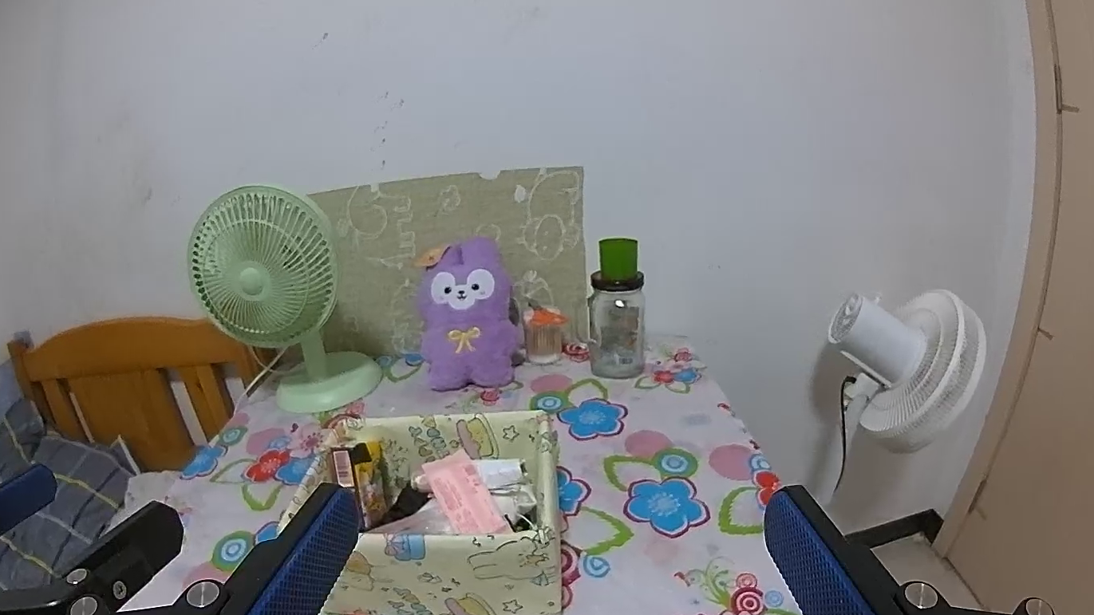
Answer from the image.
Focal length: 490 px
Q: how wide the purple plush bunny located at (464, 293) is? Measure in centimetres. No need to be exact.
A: approximately 12 centimetres
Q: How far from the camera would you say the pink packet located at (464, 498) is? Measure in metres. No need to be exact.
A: approximately 0.35 metres
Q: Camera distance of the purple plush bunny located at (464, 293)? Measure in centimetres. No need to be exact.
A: approximately 67 centimetres
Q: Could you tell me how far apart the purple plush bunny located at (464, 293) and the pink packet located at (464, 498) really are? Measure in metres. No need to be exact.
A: approximately 0.37 metres
